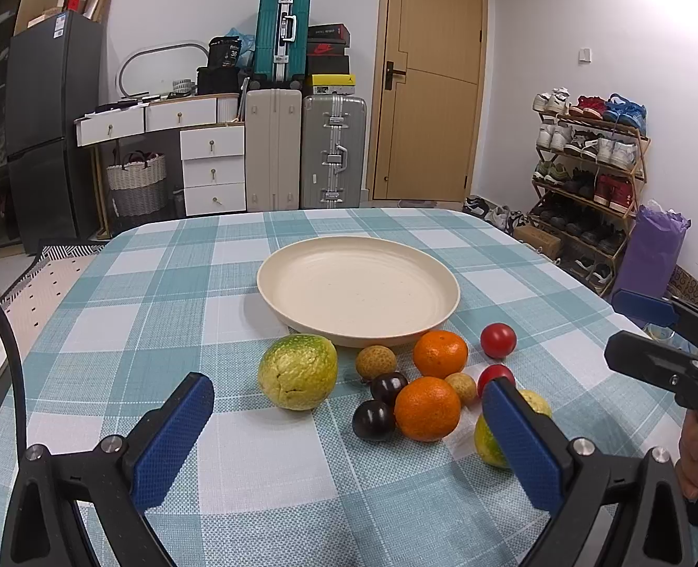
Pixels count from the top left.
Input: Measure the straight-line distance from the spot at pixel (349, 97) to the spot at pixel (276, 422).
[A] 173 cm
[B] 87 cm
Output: A
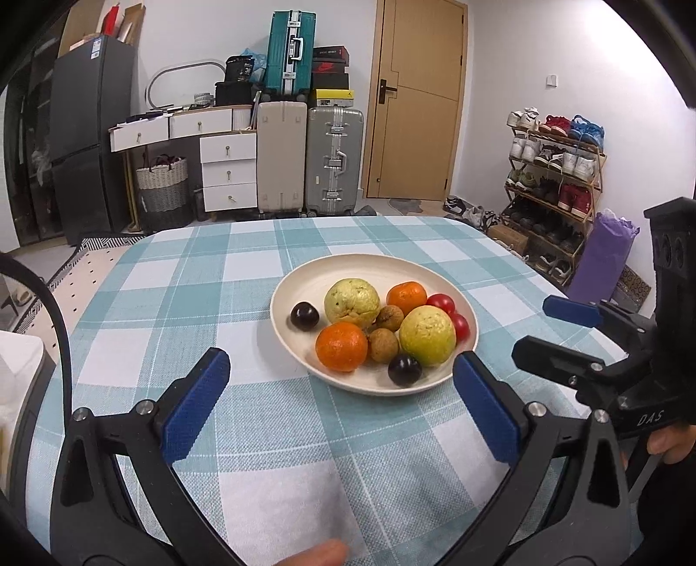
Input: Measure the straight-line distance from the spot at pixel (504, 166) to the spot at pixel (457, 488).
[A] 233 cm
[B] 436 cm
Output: A
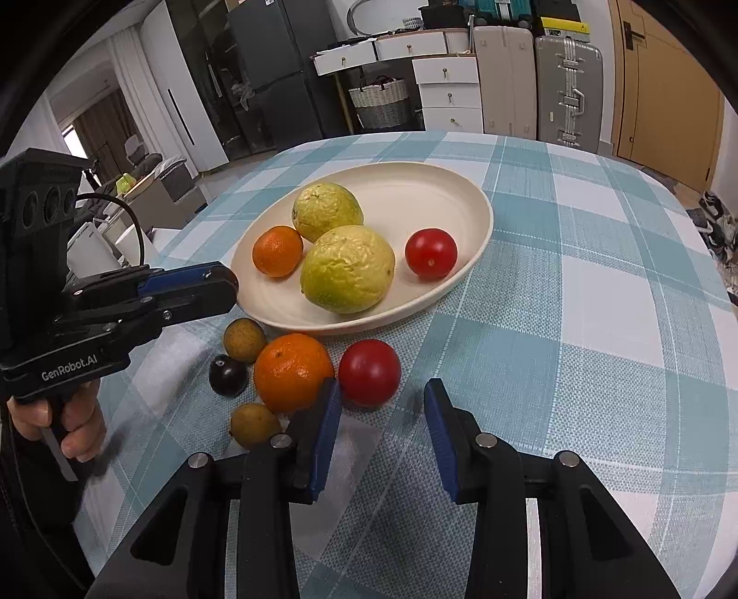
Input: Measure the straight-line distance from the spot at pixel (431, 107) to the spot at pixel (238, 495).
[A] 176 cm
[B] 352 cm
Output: A
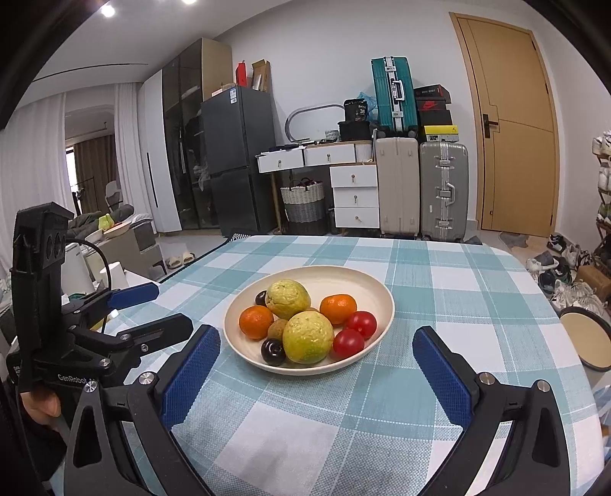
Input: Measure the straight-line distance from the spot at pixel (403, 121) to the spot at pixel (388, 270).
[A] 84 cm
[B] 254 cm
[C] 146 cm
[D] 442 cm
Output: C
